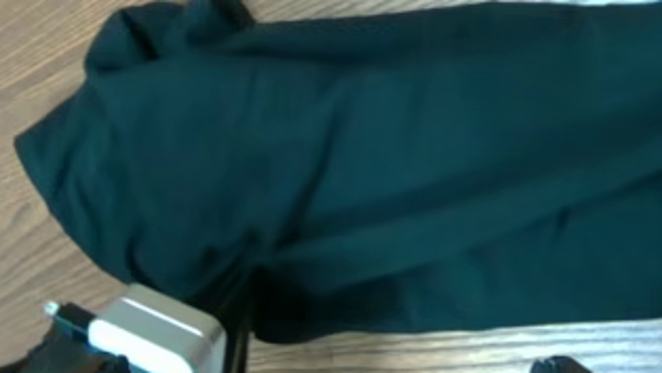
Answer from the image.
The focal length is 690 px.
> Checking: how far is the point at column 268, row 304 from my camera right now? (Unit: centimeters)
38.5 cm.
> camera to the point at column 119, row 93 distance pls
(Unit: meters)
0.403 m.
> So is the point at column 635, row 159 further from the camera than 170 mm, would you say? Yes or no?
Yes.
